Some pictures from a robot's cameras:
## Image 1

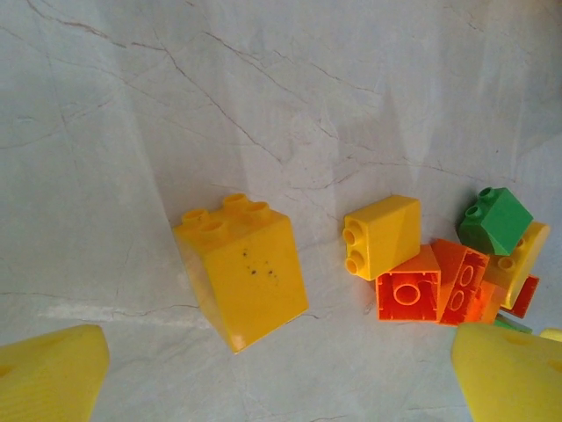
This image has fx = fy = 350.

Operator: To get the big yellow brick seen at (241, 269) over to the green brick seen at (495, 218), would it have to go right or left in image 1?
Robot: right
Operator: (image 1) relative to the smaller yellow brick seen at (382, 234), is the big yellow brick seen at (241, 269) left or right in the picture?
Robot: left
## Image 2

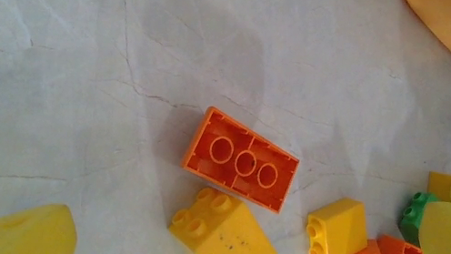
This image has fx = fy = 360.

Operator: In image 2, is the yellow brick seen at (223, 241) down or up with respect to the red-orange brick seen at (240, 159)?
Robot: down
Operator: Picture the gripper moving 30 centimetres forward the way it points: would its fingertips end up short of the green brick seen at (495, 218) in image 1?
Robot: Nope
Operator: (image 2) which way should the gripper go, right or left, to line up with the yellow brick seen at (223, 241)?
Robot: left
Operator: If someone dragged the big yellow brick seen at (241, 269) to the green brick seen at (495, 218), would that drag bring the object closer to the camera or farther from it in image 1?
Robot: farther
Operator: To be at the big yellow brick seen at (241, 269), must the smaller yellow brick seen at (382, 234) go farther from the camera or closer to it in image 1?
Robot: closer
